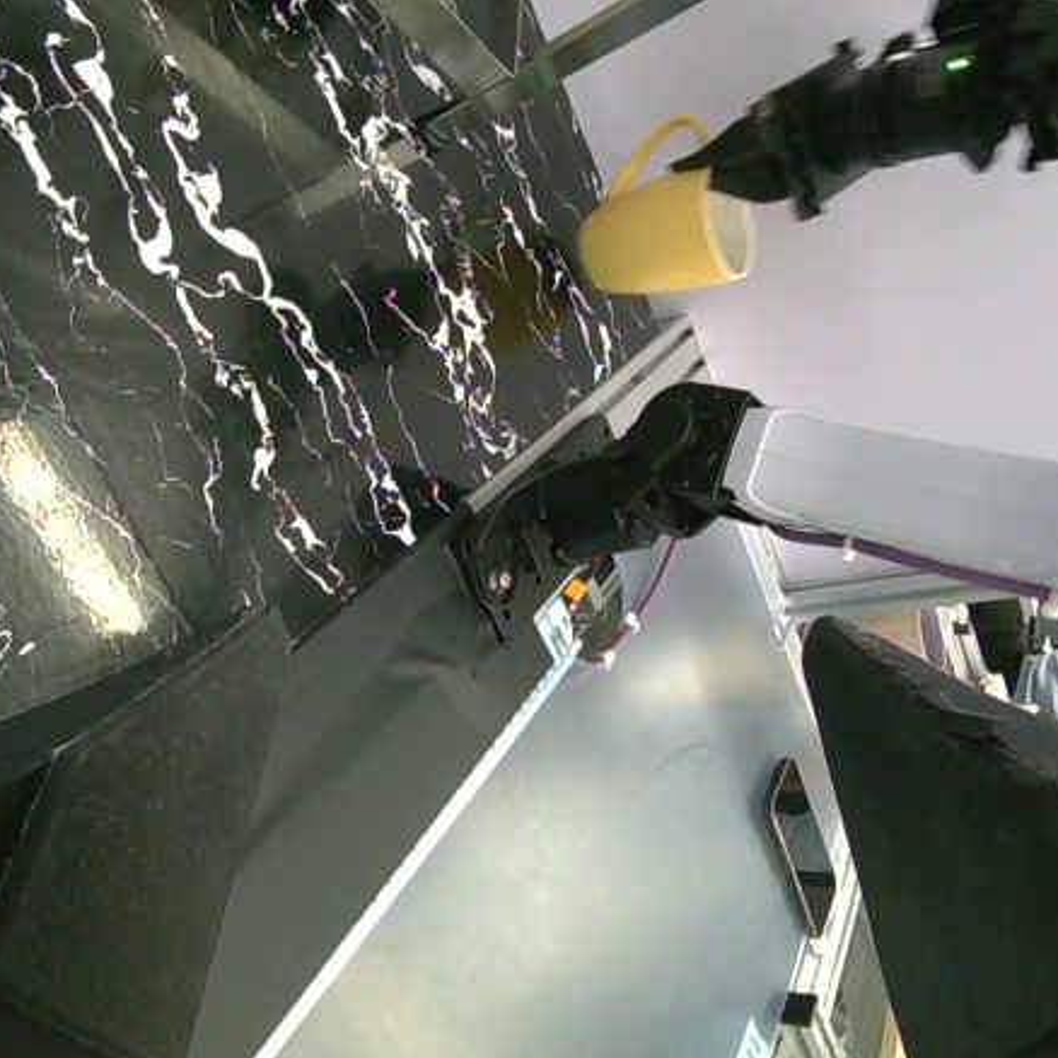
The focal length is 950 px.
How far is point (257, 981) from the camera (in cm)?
38.1
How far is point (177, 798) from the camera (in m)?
0.105
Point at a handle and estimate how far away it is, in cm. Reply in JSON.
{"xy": [679, 124], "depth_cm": 74.8}
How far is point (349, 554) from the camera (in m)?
0.467
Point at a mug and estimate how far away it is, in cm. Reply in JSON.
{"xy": [663, 235], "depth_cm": 63.0}
